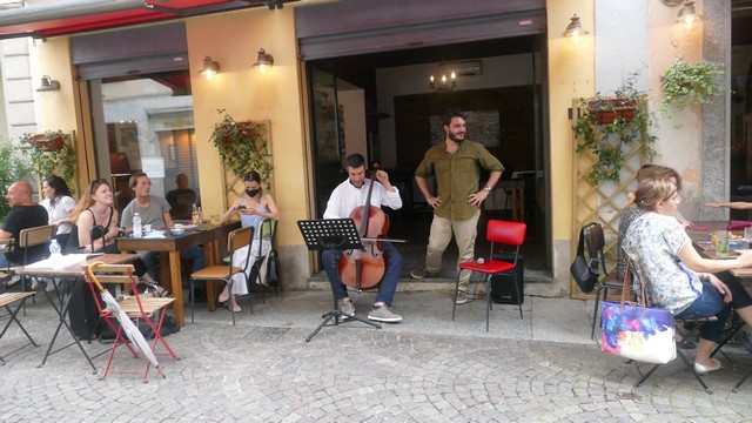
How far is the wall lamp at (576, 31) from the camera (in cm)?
525.8
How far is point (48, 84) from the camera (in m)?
7.256
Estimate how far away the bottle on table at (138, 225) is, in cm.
545.3
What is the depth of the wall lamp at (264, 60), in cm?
618.9
